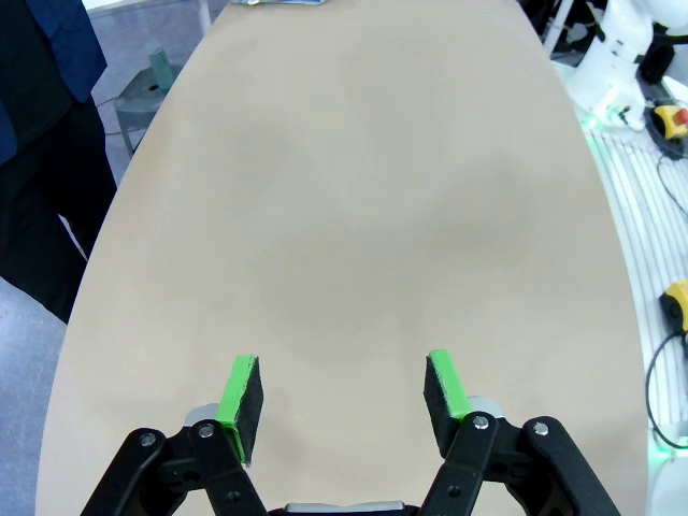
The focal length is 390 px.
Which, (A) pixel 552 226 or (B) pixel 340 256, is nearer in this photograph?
(B) pixel 340 256

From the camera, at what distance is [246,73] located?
49.6 cm

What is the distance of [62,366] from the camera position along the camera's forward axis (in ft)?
1.00

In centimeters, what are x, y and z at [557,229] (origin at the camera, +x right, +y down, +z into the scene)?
(23.9, -3.9, 38.9)

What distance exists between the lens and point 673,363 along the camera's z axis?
453 mm

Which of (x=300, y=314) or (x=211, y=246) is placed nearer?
(x=300, y=314)

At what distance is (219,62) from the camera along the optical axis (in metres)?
0.51

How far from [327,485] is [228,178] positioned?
319 millimetres

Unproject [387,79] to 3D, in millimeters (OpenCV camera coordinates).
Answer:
(61, -255, 492)

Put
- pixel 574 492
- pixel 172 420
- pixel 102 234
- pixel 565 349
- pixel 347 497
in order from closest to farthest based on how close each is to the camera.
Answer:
pixel 574 492 → pixel 347 497 → pixel 172 420 → pixel 565 349 → pixel 102 234

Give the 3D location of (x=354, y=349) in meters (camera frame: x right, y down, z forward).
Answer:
(0.010, 0.072, 0.327)

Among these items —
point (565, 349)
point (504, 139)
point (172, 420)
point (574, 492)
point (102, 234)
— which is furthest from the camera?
point (504, 139)

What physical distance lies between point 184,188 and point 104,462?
29.3 cm

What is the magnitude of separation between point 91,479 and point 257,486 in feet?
0.52

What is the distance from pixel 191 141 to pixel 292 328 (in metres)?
0.27

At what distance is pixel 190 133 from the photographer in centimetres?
44.0

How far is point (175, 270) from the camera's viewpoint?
0.36 meters

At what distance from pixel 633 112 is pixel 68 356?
3.506ft

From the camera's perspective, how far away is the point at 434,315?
34.2 centimetres

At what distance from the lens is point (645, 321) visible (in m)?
0.49

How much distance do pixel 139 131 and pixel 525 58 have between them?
1.40m

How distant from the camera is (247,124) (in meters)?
0.45
